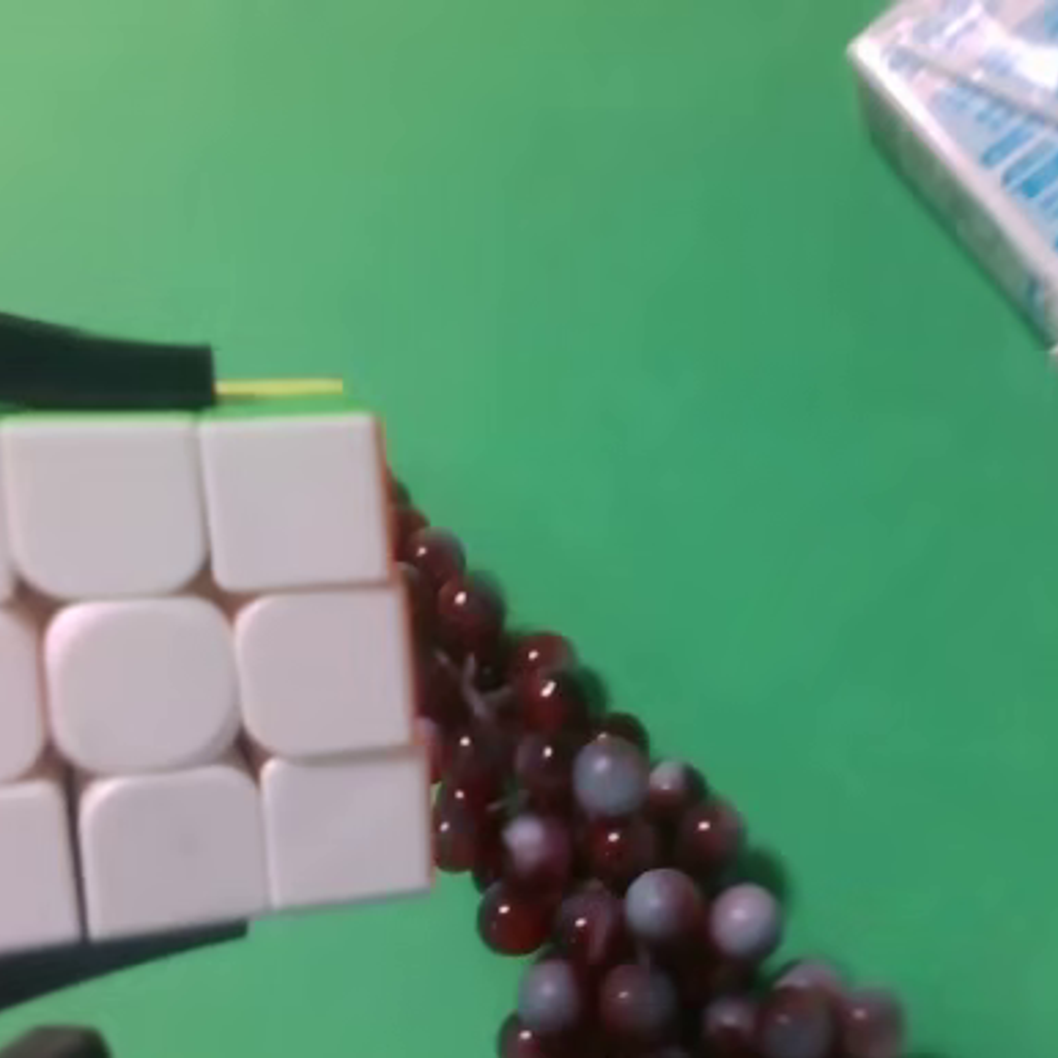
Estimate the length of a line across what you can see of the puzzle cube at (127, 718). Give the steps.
True size ≈ 5.6 cm
Endpoints: (87, 417), (156, 931)
Size in pixels = √((156 - 87)² + (931 - 417)²) = 519 px
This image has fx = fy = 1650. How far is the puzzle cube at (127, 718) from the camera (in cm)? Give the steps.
Depth = focal length × true size / size in pixels = 1650 × 5.6 / 519 = 17.8 cm
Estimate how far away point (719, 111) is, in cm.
46.5
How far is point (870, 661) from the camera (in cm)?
43.1
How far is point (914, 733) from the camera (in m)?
0.425
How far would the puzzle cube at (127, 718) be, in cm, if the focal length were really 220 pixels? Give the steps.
Depth = focal length × true size / size in pixels = 220 × 5.6 / 519 = 2.4 cm
